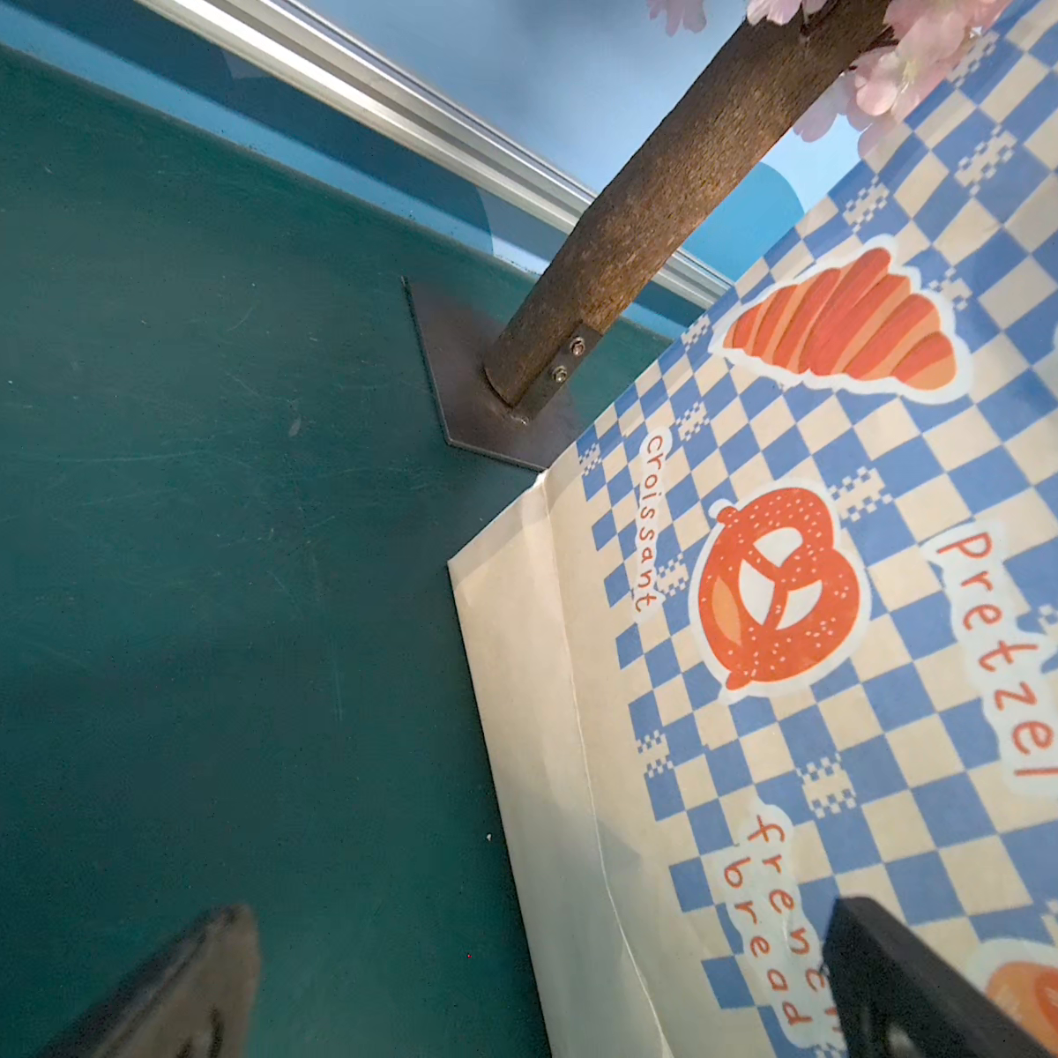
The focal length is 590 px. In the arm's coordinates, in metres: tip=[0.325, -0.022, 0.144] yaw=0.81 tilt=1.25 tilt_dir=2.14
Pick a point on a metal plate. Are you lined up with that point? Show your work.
Metal plate: at (453, 328)
Spot straight below the gripper: (284, 988)
Error right in the image ≈ 0.014 m
Error up in the image ≈ 0.353 m
Image right, in the arm's axes = (cos(yaw), sin(yaw)) = (cos(0.81), sin(0.81)) = (0.689, 0.724)
Image up, in the arm's axes = (-sin(yaw), cos(yaw)) = (-0.724, 0.689)
Move = error right × image right + error up × image up = 0.014 × (0.689, 0.724) + 0.353 × (-0.724, 0.689) = (-0.246, 0.253) m
Goal = tip + move = (0.325, -0.022) + (-0.246, 0.253) = (0.079, 0.231) m
Distance to move = √((-0.246)² + 0.253²) = 0.353 m
Lined up (within 0.02 m)? 0.353 ≥ 0.02, so no
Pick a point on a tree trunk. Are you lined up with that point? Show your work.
Tree trunk: at (771, 71)
Spot straight below the gripper: (284, 988)
Error right in the image ≈ 0.067 m
Error up in the image ≈ 0.318 m
Image right, in the arm's axes = (cos(yaw), sin(yaw)) = (cos(0.81), sin(0.81)) = (0.689, 0.724)
Image up, in the arm's axes = (-sin(yaw), cos(yaw)) = (-0.724, 0.689)
Move = error right × image right + error up × image up = 0.067 × (0.689, 0.724) + 0.318 × (-0.724, 0.689) = (-0.184, 0.268) m
Goal = tip + move = (0.325, -0.022) + (-0.184, 0.268) = (0.141, 0.246) m
Distance to move = √((-0.184)² + 0.268²) = 0.325 m
Lined up (within 0.02 m)? 0.325 ≥ 0.02, so no
